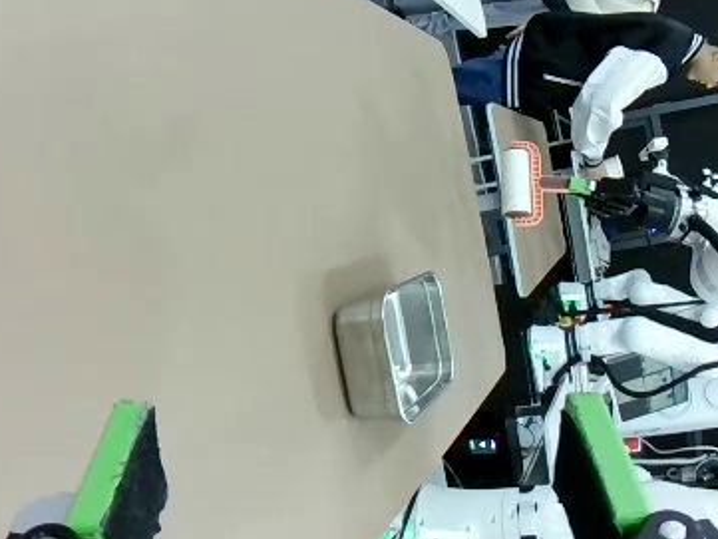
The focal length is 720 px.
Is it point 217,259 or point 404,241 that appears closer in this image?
point 217,259

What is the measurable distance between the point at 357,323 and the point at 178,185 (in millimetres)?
231

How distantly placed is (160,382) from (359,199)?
1.247ft

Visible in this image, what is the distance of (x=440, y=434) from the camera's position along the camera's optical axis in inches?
35.14

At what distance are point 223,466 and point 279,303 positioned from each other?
15.1 cm

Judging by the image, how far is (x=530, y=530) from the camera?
3.510 feet

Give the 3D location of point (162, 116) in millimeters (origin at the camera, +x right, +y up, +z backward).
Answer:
(-133, 102, -468)

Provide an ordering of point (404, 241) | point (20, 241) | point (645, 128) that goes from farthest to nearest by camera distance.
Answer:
point (645, 128) → point (404, 241) → point (20, 241)

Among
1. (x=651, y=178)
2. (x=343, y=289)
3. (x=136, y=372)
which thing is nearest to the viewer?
(x=136, y=372)

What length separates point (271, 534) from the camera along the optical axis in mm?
516

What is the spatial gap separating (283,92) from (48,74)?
28.8 centimetres

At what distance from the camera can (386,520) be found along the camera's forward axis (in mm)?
705

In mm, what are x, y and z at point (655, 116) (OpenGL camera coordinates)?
(1899, 955, -4284)

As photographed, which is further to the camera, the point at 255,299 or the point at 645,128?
the point at 645,128

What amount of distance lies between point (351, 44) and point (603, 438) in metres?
0.747

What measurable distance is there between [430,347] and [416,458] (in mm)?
131

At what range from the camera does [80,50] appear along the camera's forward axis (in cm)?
40.0

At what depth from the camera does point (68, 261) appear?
0.376 m

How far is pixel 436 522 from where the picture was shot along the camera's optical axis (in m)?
1.115

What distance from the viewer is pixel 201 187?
50.2 cm

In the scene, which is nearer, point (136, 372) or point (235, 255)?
point (136, 372)

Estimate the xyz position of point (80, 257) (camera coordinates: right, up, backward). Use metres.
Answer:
(-0.155, 0.005, -0.384)

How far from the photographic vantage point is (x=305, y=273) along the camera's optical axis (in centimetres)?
63.1
